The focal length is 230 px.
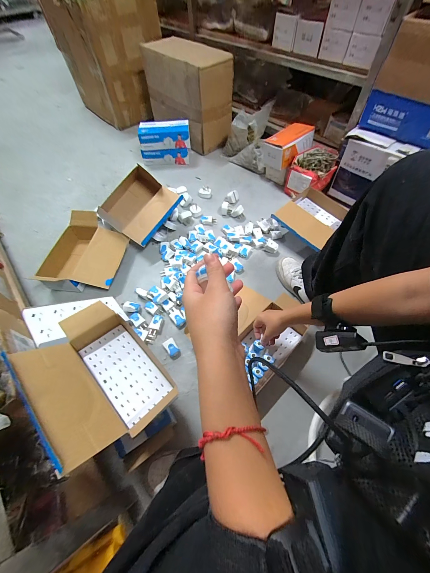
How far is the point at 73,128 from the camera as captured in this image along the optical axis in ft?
3.847

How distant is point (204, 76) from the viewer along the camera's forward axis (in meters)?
0.831

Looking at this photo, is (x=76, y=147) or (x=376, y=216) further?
(x=76, y=147)

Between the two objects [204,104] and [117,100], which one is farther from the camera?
[117,100]

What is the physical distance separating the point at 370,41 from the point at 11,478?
1271 millimetres

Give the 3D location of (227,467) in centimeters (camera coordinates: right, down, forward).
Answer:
(0.7, 10.4, 13.1)

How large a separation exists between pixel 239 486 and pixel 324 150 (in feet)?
3.475

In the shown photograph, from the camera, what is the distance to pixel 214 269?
21.6 centimetres

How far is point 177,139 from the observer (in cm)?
97.4

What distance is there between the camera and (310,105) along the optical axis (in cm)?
109.7

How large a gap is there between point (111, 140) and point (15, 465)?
4.245ft

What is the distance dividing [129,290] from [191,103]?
798mm

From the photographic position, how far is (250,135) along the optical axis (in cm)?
106.2

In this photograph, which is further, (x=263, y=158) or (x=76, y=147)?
(x=76, y=147)

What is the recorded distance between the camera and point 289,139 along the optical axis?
858 millimetres

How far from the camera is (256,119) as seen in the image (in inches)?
39.79

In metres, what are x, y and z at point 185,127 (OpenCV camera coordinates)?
(-0.125, -0.678, 0.971)

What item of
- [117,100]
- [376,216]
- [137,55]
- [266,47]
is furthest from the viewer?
[117,100]

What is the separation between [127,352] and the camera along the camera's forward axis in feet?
1.704

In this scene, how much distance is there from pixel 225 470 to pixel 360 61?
1.046 m

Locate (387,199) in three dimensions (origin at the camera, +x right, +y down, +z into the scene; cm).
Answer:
(23.4, -11.8, 30.9)

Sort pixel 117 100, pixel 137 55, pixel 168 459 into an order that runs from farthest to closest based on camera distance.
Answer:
1. pixel 117 100
2. pixel 137 55
3. pixel 168 459

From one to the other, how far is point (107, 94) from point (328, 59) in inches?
36.48
